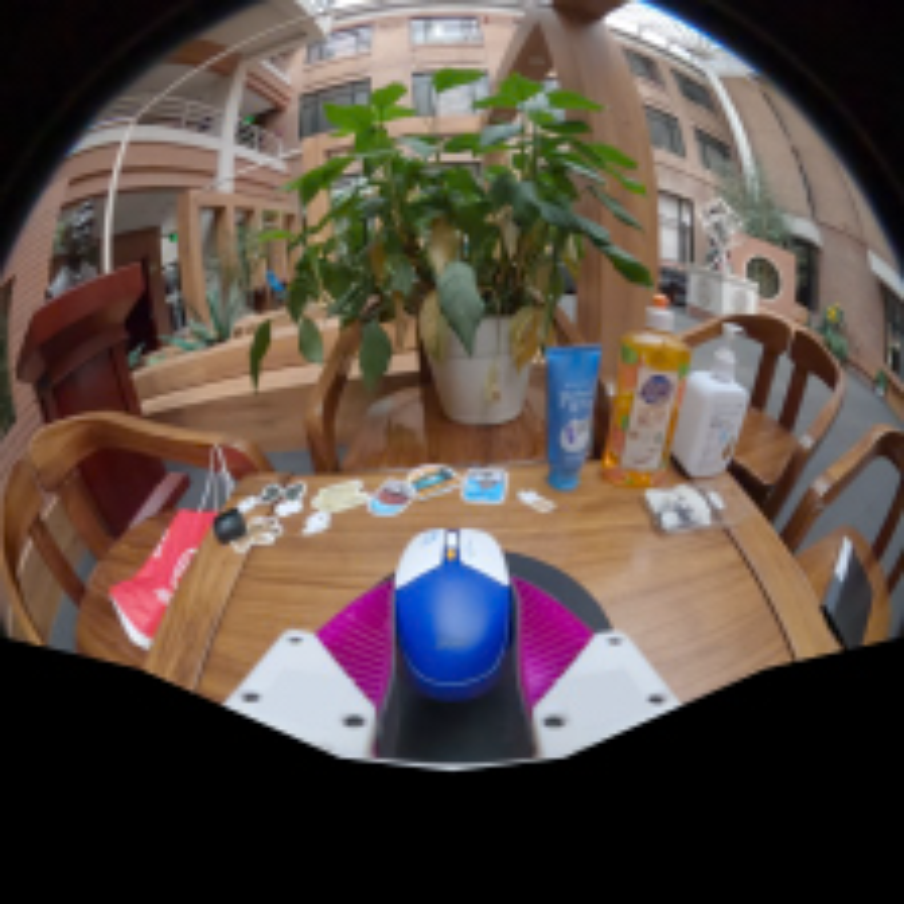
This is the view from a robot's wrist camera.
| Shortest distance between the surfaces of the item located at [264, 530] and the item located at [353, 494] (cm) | 4 |
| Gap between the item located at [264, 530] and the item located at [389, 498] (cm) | 10 |
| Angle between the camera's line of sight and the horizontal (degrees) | 32 |
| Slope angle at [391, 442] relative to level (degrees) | 2 |
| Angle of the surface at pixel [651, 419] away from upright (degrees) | 0 |
